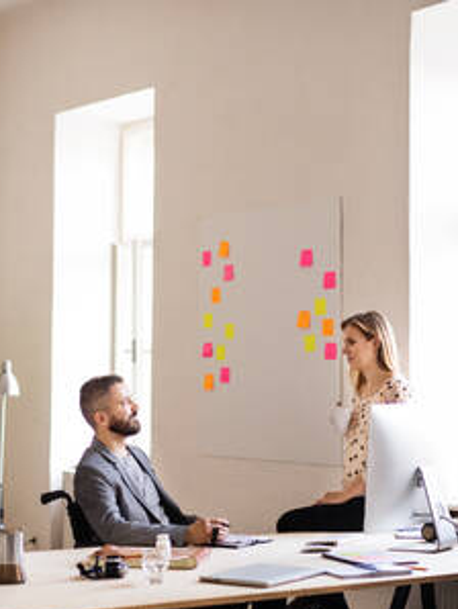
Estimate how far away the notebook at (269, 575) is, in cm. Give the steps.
Endpoints: (199, 579), (323, 572)
Real size ~ 34.2 cm
Size in pixels = sqrt((323 - 199)**2 + (579 - 572)**2) = 124 px
Focal length ~ 1150 px
Depth = focal length * real size / size in pixels = 1150 * 34.2 / 124 = 317.2 cm
